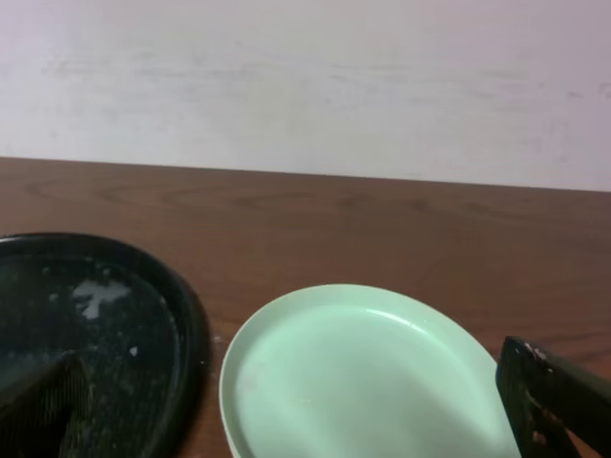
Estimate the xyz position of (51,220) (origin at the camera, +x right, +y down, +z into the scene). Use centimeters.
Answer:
(-31.2, -1.0, 48.7)

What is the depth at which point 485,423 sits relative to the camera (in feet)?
0.902

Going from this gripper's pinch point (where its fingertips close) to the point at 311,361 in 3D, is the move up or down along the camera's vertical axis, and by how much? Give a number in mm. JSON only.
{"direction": "down", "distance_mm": 65}

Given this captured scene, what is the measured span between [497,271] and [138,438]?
36.5 cm

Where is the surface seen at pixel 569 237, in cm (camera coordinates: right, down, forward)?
(31.3, 1.0, 50.6)

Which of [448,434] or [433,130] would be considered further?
[433,130]

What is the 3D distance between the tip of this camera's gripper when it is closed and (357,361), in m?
0.233

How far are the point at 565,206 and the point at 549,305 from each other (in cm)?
24.5

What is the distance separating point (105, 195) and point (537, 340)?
0.529m

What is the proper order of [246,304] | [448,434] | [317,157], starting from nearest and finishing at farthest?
1. [448,434]
2. [246,304]
3. [317,157]

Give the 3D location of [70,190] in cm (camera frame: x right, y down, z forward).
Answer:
(-33.3, -5.5, 56.4)

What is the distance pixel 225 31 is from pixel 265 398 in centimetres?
45.5

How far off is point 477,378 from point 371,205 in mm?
298

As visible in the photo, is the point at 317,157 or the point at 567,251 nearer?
the point at 567,251

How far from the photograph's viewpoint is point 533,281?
42.5 centimetres

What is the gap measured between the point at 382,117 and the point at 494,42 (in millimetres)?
159

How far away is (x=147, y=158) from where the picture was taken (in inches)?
24.81

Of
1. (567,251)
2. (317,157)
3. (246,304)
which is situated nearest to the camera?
(246,304)

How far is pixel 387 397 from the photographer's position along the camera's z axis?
11.39 inches

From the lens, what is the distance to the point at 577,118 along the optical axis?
1.830 ft

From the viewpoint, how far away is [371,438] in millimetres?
262

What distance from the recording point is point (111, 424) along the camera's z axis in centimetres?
25.6

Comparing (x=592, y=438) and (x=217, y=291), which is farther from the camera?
(x=217, y=291)

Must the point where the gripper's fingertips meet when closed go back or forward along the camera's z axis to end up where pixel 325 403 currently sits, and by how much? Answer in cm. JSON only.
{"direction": "forward", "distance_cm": 18.7}

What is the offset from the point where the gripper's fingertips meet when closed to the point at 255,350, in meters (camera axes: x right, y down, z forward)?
(-0.032, 0.056, 0.211)

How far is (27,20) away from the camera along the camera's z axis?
0.533 m

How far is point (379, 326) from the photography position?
33.8 centimetres
